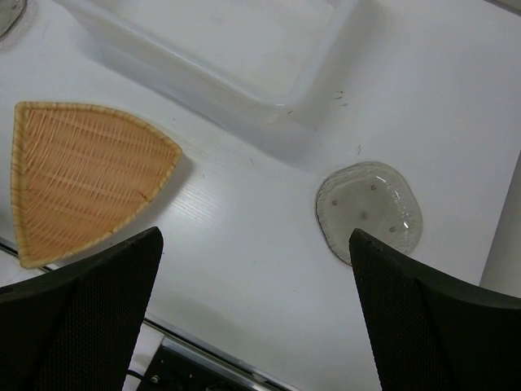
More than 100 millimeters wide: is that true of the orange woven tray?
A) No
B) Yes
B

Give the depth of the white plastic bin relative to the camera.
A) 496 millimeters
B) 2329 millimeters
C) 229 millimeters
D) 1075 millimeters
A

